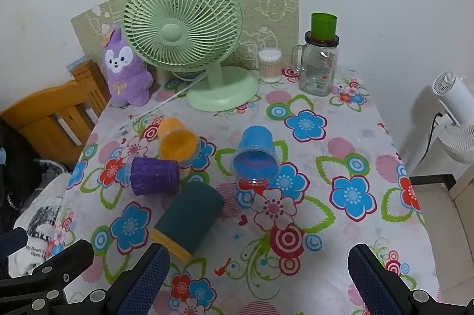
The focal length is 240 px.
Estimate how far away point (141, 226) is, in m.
0.357
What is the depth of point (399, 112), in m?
0.721
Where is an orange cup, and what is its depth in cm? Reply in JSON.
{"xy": [178, 143], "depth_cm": 40.1}
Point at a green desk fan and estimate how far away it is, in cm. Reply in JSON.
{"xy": [182, 21], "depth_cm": 28.6}
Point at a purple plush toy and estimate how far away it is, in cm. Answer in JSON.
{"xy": [129, 79], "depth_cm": 48.0}
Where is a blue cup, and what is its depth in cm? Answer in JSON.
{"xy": [255, 160], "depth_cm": 40.3}
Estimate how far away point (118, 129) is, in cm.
49.9
